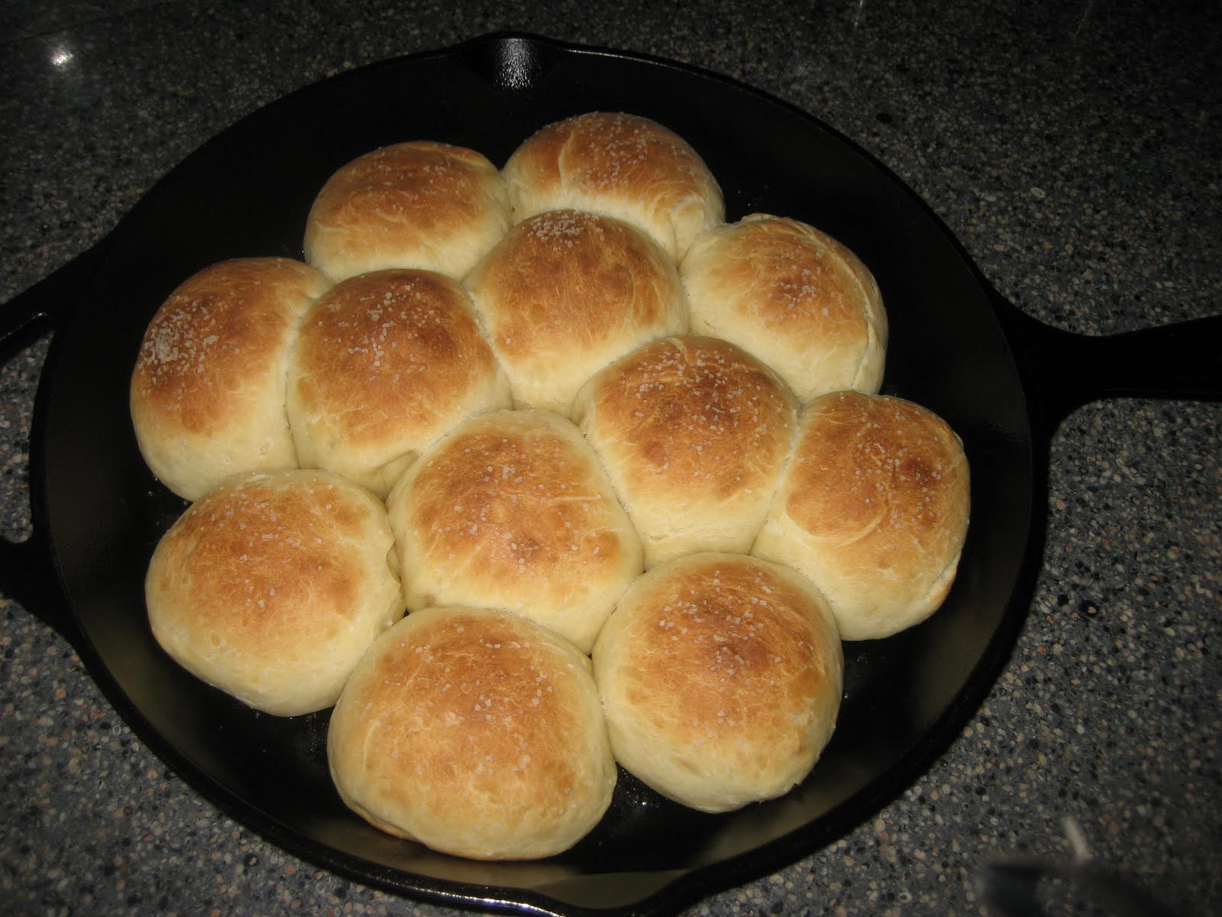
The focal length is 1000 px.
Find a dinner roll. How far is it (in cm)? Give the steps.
Pixel: (474, 737)
Edge pixels: (340, 698), (614, 779)
Span in the image = sqrt((614 - 340)^2 + (779 - 698)^2) = 286 px
True span: about 8.0 cm
Depth = focal length * true span / span in the image = 1000 * 8.0 / 286 = 28.0 cm
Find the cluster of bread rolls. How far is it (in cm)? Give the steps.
Pixel: (541, 486)
Edge pixels: (143, 455), (962, 510)
Span in the image = sqrt((962 - 143)^2 + (510 - 455)^2) = 821 px
True span: about 25.9 cm
Depth = focal length * true span / span in the image = 1000 * 25.9 / 821 = 31.5 cm
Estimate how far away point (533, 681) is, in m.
0.28
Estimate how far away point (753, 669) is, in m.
0.29
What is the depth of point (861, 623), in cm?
32.3
